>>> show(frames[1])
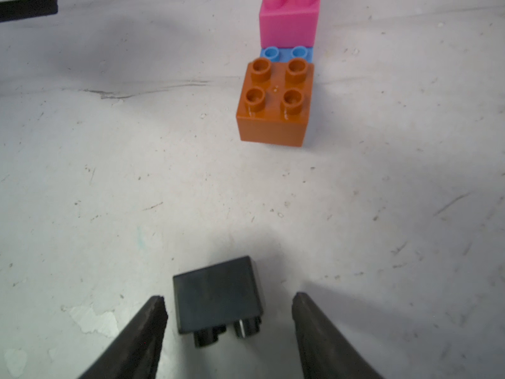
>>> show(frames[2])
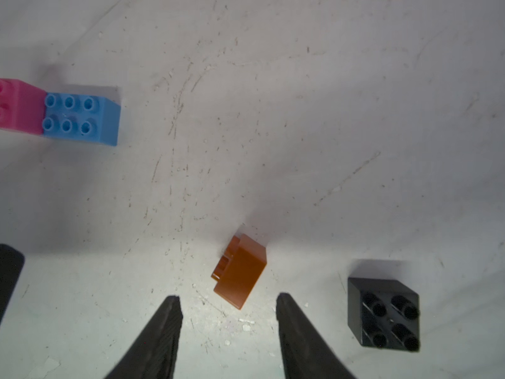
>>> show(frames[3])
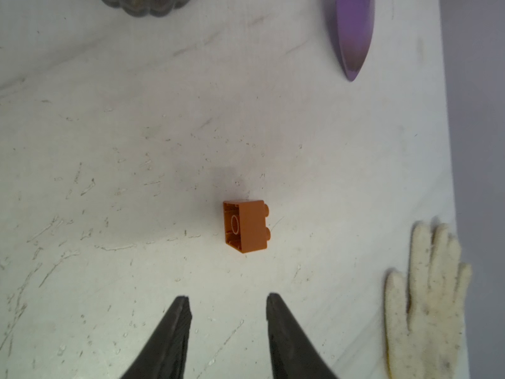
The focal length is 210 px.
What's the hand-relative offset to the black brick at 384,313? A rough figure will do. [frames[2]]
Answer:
Right 90 millimeters / down 29 millimeters / forward 17 millimeters.
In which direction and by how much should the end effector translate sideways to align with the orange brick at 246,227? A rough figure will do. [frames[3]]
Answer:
Right 13 millimeters.
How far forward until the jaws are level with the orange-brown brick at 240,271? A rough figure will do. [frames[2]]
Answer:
Approximately 29 millimeters.
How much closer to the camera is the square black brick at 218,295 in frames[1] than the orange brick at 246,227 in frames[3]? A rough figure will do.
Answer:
63 millimeters.
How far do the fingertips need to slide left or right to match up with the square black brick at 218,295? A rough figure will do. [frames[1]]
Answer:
Left 4 millimeters.
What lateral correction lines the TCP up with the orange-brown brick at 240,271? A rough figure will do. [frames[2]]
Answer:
Right 7 millimeters.
